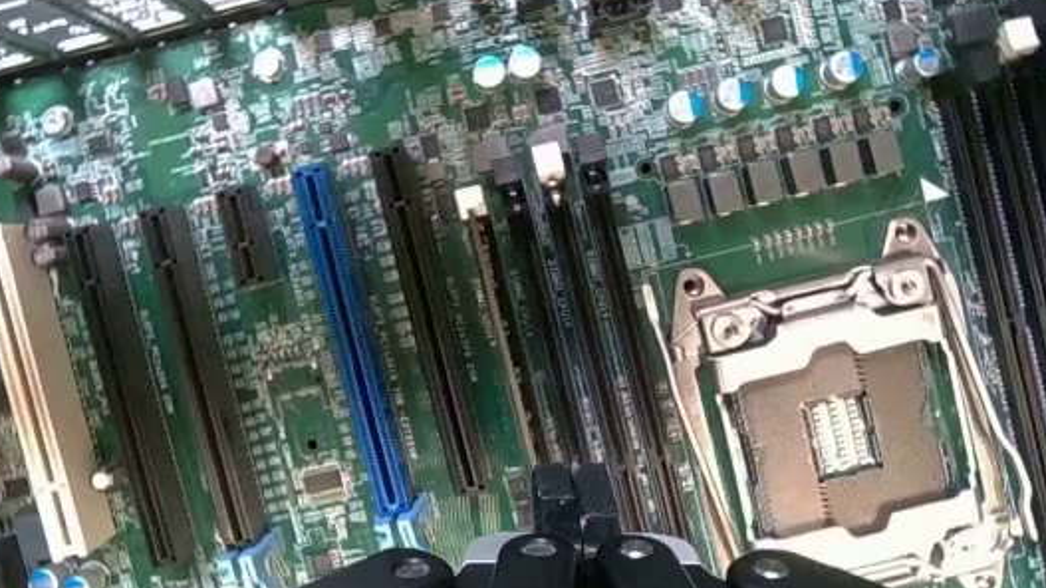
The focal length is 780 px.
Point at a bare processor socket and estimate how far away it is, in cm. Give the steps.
Location: (840, 434)
Edge pixels: (698, 468), (989, 398)
Size in the image = sqrt((989 - 698)^2 + (468 - 398)^2) = 299 px
Actual size ≈ 7.7 cm
Distance from the camera = focal length * actual size / size in the image = 780 * 7.7 / 299 = 20.1 cm
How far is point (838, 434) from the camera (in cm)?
20.2
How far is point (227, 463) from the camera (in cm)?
19.7
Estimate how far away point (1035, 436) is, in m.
0.20
